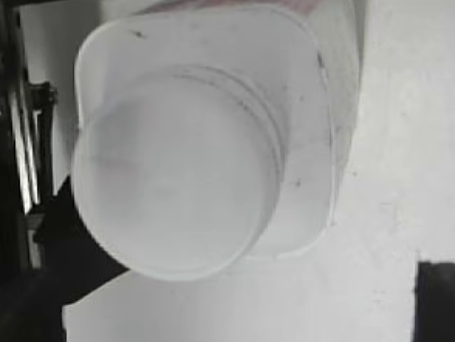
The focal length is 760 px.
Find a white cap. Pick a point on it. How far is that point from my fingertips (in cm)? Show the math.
Where the fingertips would meet: at (239, 321), depth ~ 12.1 cm
White cap: at (178, 155), depth ~ 13.2 cm
Forward = object depth - fingertip depth = 13.2 - 12.1 = 1.1 cm
Right of the fingertips ~ -1.1 cm
Down from the fingertips ~ -2.7 cm
Straight-line distance = sqrt(forward**2 + right**2 + down**2) = sqrt(1.1**2 + (-1.1)**2 + (-2.7)**2) = 3.1 cm
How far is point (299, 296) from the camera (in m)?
0.285
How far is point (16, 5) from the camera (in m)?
0.176
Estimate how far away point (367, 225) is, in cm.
26.8
